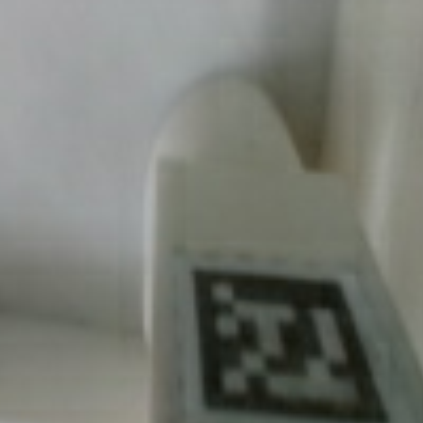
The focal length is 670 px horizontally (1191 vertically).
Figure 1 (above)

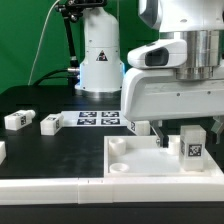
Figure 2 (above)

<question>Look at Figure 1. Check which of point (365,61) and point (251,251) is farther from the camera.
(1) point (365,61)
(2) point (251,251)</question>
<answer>(1) point (365,61)</answer>
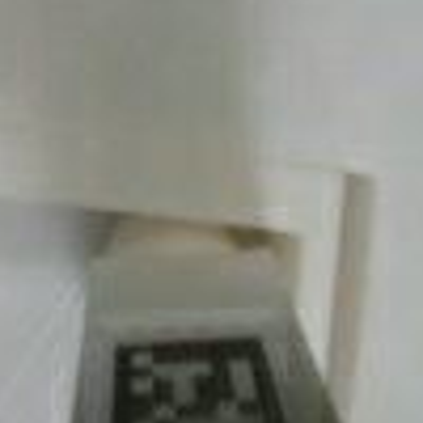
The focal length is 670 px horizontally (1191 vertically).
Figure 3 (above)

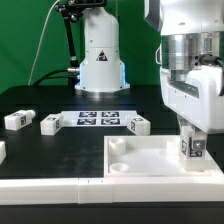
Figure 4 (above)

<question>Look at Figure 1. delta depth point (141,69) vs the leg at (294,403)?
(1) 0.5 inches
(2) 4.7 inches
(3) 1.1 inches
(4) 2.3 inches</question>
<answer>(4) 2.3 inches</answer>
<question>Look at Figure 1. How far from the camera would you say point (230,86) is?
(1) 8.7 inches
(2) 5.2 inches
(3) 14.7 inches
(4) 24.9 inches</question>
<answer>(2) 5.2 inches</answer>
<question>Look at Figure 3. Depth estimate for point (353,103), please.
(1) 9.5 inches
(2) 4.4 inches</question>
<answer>(2) 4.4 inches</answer>
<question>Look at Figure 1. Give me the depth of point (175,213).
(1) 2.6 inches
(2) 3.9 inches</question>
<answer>(2) 3.9 inches</answer>
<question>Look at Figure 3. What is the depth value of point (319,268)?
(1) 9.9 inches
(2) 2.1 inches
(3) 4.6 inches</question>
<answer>(3) 4.6 inches</answer>
